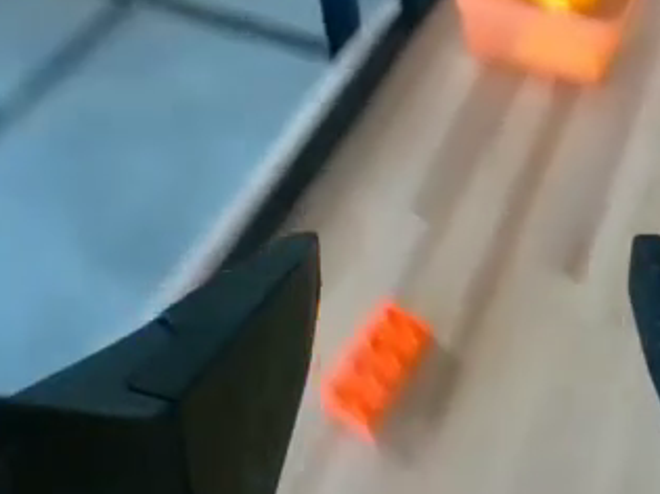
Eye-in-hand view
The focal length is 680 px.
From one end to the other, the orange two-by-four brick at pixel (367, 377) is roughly 6.4cm.
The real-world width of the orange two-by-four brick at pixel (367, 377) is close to 3.4cm.
